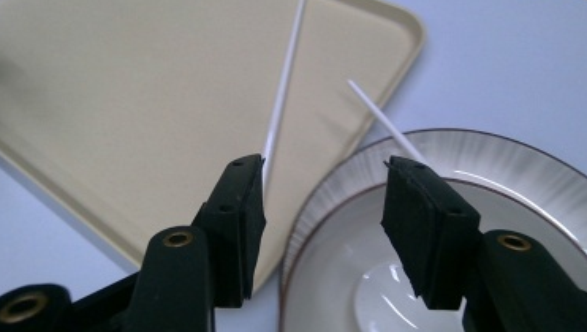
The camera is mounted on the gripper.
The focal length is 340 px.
| which farther the point at 171,293 or the point at 15,8 | The point at 15,8. |
| range the point at 102,331 to the point at 201,242 | 2.4cm. |
| measured depth of the point at 570,323 | 4.9cm. |
| 3D distance between the point at 171,293 and the point at 97,323 | 2.2cm. |
| the point at 174,245 depth from viewpoint | 7.1cm. |
| d(the point at 570,323, the point at 174,245) | 6.8cm. |
| depth to the point at 102,331 | 6.5cm. |
| distance from camera to the point at 201,242 | 7.1cm. |
